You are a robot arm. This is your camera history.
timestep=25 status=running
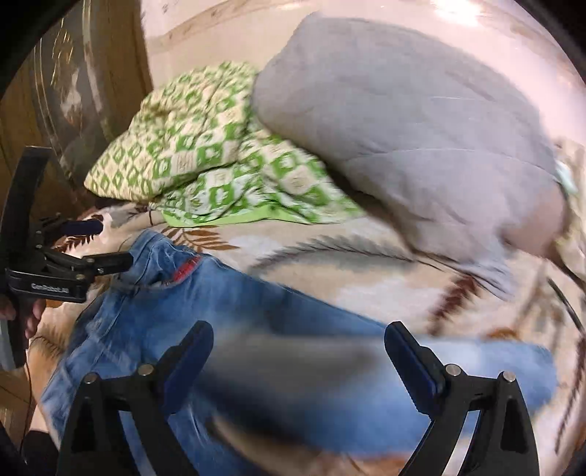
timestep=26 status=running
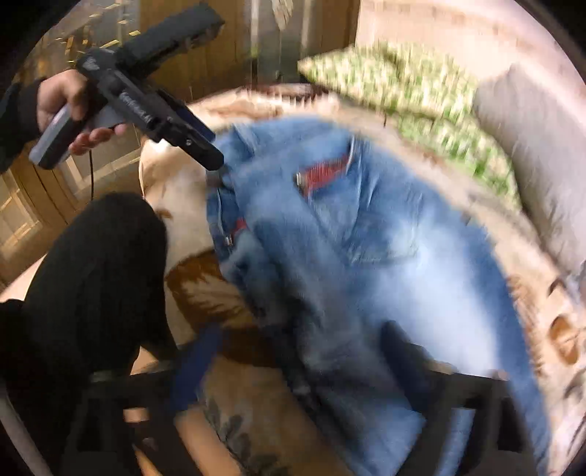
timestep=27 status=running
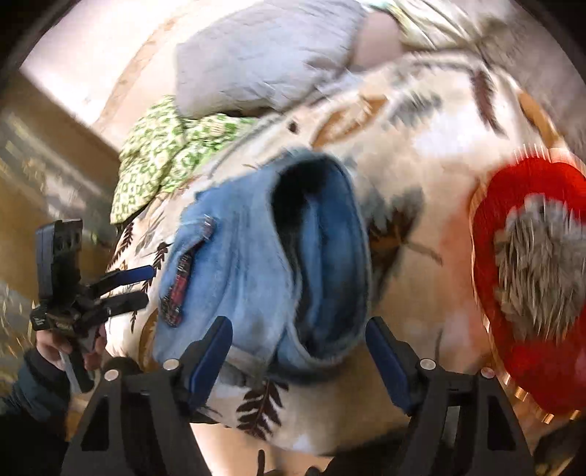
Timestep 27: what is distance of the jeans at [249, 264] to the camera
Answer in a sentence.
The camera sees the jeans at [249, 264] at a depth of 0.161m.
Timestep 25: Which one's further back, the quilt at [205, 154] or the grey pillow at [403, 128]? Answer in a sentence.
Comparing the grey pillow at [403, 128] and the quilt at [205, 154], the more distant object is the quilt.
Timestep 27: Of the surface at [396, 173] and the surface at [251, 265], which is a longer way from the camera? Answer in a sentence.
Of the surface at [396, 173] and the surface at [251, 265], the one with the larger depth is the surface at [396, 173].
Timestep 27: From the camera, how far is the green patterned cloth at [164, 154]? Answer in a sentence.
Relative to the camera, the green patterned cloth at [164, 154] sits at a depth of 0.530m.
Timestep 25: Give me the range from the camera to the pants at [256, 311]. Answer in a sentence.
The camera sees the pants at [256, 311] at a depth of 0.228m.
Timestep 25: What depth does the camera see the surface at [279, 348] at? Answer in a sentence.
The scene depth at the surface at [279, 348] is 0.201m.
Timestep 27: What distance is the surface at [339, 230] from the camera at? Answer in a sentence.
The surface at [339, 230] appears at a camera distance of 0.159m.
